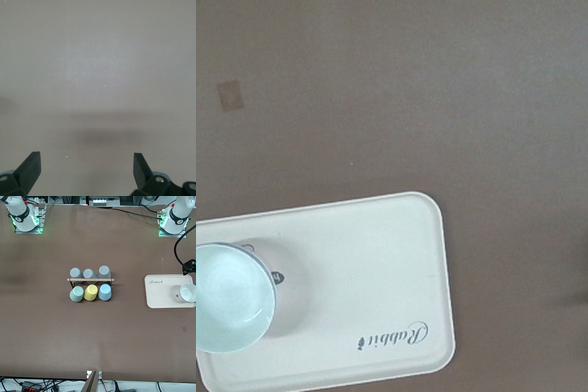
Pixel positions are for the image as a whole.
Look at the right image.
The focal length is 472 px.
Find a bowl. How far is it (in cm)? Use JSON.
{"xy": [217, 299], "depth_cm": 53.0}
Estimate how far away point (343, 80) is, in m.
0.503
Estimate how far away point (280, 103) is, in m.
0.505
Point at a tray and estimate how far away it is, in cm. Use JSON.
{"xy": [372, 265], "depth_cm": 54.5}
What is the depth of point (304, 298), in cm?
55.1
